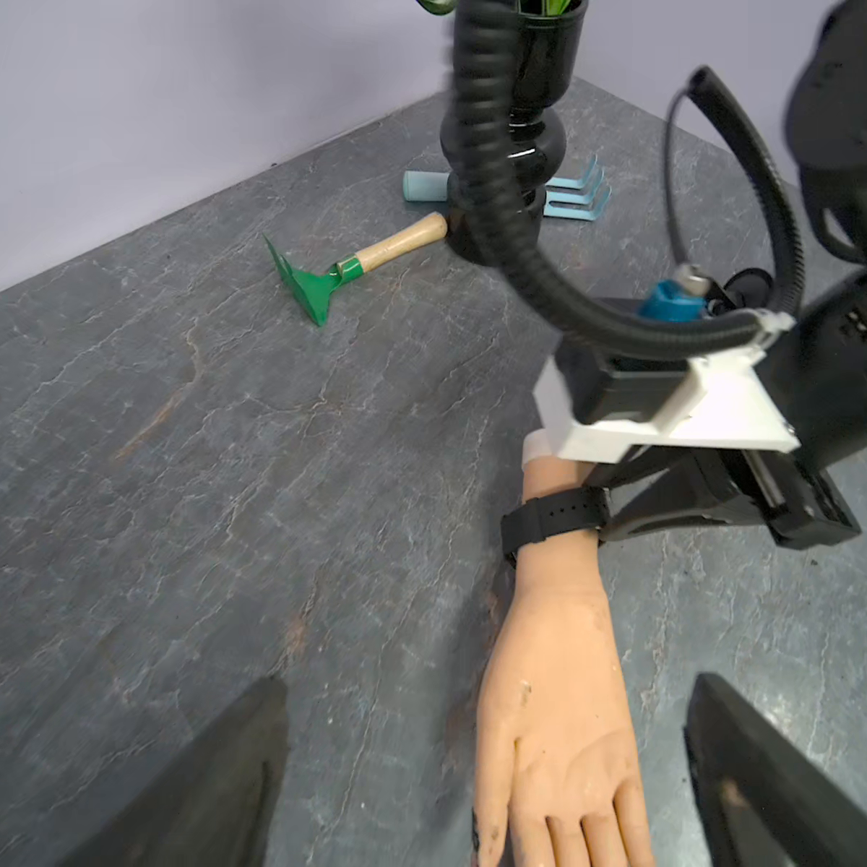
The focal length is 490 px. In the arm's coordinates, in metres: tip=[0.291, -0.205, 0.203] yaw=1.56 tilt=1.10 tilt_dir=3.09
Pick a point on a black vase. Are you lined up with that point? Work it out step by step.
Black vase: at (550, 37)
Going straight down, the gripper lands at: (444, 766)
Error right in the image: about 0.049 m
Error up in the image: about 0.365 m
Image right, in the arm's axes = (cos(yaw), sin(yaw)) = (cos(1.56), sin(1.56)) = (0.011, 1.000)
Image up, in the arm's axes = (-sin(yaw), cos(yaw)) = (-1.000, 0.011)
Move = error right * image right + error up * image up = 0.049 * (0.011, 1.000) + 0.365 * (-1.000, 0.011) = (-0.364, 0.053) m
Goal = tip + move = (0.291, -0.205) + (-0.364, 0.053) = (-0.073, -0.152) m
Distance to move = sqrt((-0.364)^2 + 0.053^2) = 0.368 m
Lined up (within 0.02 m)? 0.368 >= 0.02, so no
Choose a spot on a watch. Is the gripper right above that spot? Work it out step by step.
Watch: at (574, 510)
Going straight down, the gripper lands at: (444, 766)
Error right in the image: about 0.064 m
Error up in the image: about 0.107 m
Image right, in the arm's axes = (cos(yaw), sin(yaw)) = (cos(1.56), sin(1.56)) = (0.011, 1.000)
Image up, in the arm's axes = (-sin(yaw), cos(yaw)) = (-1.000, 0.011)
Move = error right * image right + error up * image up = 0.064 * (0.011, 1.000) + 0.107 * (-1.000, 0.011) = (-0.106, 0.065) m
Goal = tip + move = (0.291, -0.205) + (-0.106, 0.065) = (0.185, -0.140) m
Distance to move = sqrt((-0.106)^2 + 0.065^2) = 0.124 m
Lined up (within 0.02 m)? 0.124 >= 0.02, so no
